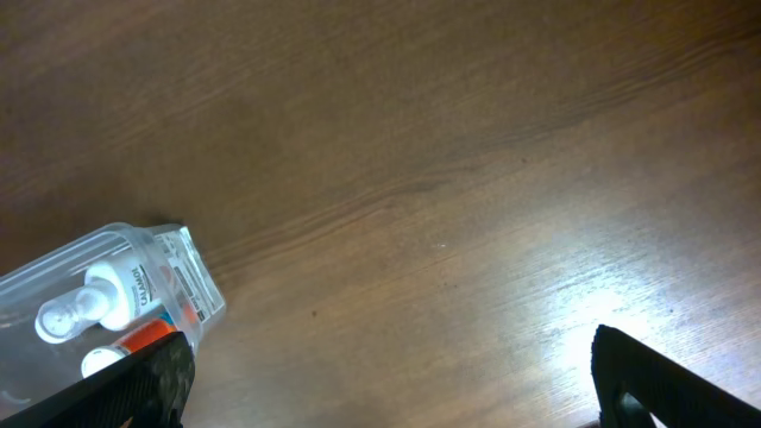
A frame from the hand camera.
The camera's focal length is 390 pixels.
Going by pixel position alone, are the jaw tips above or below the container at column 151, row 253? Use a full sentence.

The jaw tips appear below the container at column 151, row 253 in the camera image.

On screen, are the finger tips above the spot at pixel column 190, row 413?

Yes.

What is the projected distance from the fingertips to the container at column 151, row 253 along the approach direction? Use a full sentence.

The axial distance from the jaws to the container at column 151, row 253 is 8 inches.

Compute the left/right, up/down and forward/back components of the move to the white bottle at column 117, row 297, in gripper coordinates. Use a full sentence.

The TCP reaches the white bottle at column 117, row 297 after a tool-frame translation of 8 inches to the left, 5 inches down and 7 inches forward.

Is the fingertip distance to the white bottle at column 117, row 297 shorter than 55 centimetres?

yes

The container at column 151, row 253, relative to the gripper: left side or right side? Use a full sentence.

To center on the container at column 151, row 253, the arm must translate left.

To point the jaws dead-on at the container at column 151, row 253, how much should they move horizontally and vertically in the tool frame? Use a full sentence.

To center the container at column 151, row 253 on the tool axis, the gripper moves 8 inches to the left and 4 inches down.

